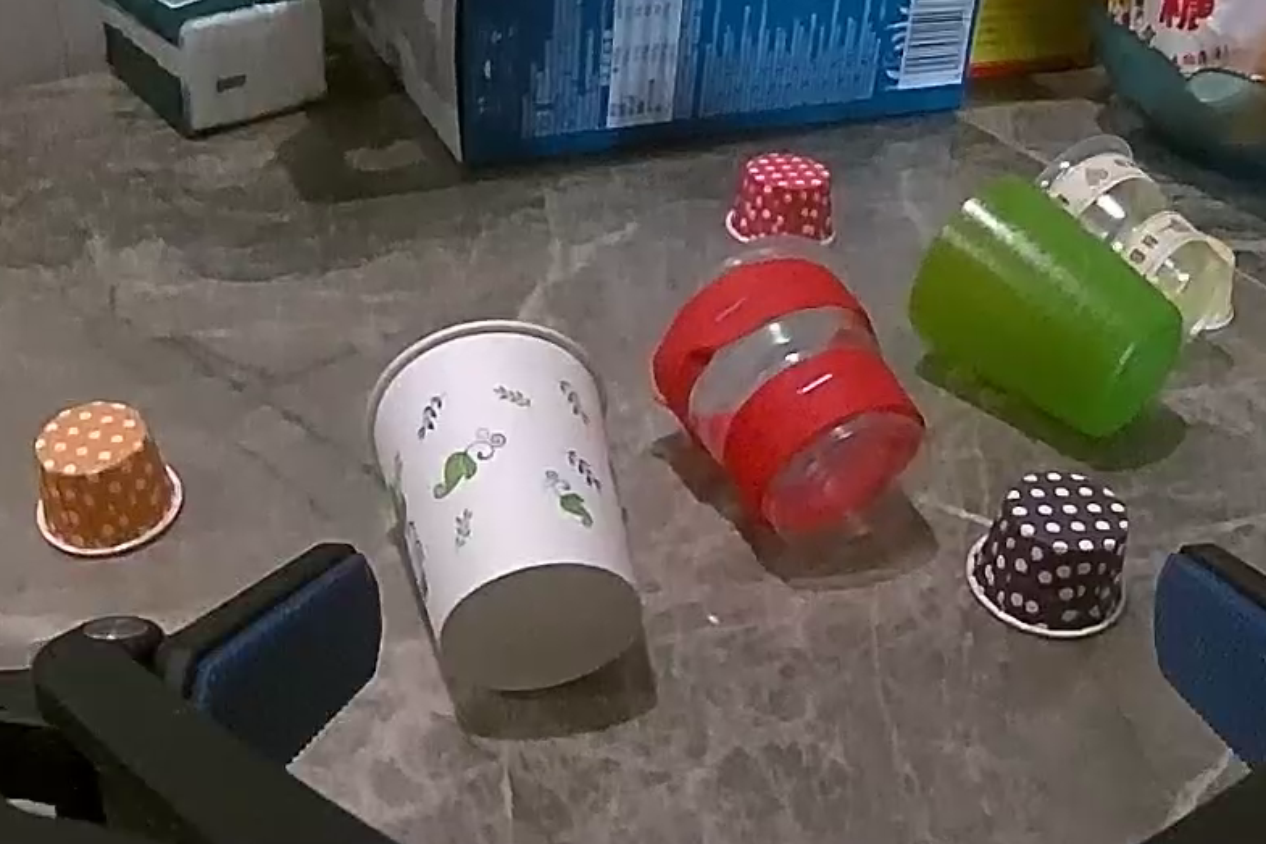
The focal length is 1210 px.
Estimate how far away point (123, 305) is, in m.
0.43
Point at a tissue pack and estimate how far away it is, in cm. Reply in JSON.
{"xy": [218, 41], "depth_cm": 56.6}
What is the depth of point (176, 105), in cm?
57.8
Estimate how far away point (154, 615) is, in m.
0.30
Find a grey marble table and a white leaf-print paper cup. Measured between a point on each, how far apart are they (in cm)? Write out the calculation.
Grey marble table: at (154, 267), depth ≈ 46.3 cm
White leaf-print paper cup: at (508, 501), depth ≈ 28.2 cm
Difference in the image plane ≈ 20.5 cm
Depth difference = 46.3 − 28.2 = 18.1 cm
Total distance = √(difference in the image plane² + depth difference²) = √(20.5² + 18.1²) = 27.3 cm
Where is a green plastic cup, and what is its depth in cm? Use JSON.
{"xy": [1041, 323], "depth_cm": 40.8}
